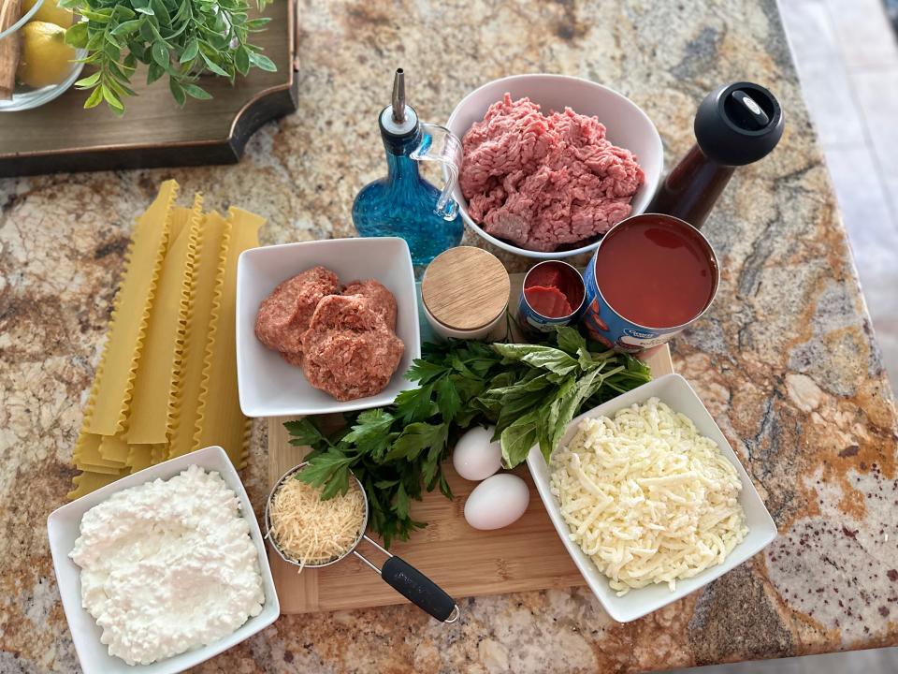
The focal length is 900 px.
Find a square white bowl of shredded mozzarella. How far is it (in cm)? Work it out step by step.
Location: (650, 498)
Edge pixels: (598, 406), (701, 586)
Size in pixels = sqrt((701 - 598)**2 + (586 - 406)**2) = 207 px
True size ~ 15.1 cm
Depth = focal length * true size / size in pixels = 900 * 15.1 / 207 = 65.7 cm
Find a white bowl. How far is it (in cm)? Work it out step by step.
Location: (661, 592)
Edge pixels: (648, 612), (669, 374)
Size in pixels = sqrt((669 - 648)**2 + (612 - 374)**2) = 239 px
True size ~ 17.3 cm
Depth = focal length * true size / size in pixels = 900 * 17.3 / 239 = 65.1 cm
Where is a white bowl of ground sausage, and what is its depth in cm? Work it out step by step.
Location: (585, 104)
Edge pixels: (450, 117), (663, 149)
Size in pixels = sqrt((663 - 450)**2 + (149 - 117)**2) = 215 px
True size ~ 18.0 cm
Depth = focal length * true size / size in pixels = 900 * 18.0 / 215 = 75.3 cm
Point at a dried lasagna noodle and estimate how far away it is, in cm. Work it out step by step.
Location: (170, 346)
Edge pixels: (137, 470), (201, 200)
Size in pixels = sqrt((201 - 137)**2 + (470 - 200)**2) = 277 px
True size ~ 22.2 cm
Depth = focal length * true size / size in pixels = 900 * 22.2 / 277 = 72.1 cm
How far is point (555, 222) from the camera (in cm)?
70.4
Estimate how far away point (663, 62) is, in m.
0.853
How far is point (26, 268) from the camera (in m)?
0.778
